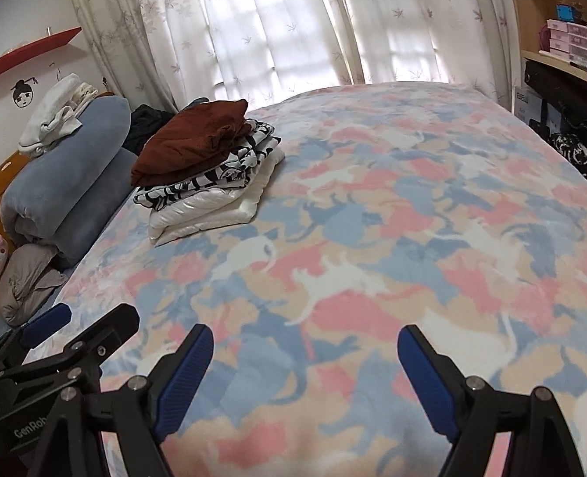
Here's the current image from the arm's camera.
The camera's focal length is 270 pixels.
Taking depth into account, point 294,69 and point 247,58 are 26.3 cm apart.
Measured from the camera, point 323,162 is 64.7 cm away.
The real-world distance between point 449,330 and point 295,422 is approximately 20.4 cm.
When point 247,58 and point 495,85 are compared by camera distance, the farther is point 247,58.
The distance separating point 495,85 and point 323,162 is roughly 100.7 cm.
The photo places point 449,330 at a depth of 26.7 cm.
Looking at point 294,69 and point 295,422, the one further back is point 294,69.
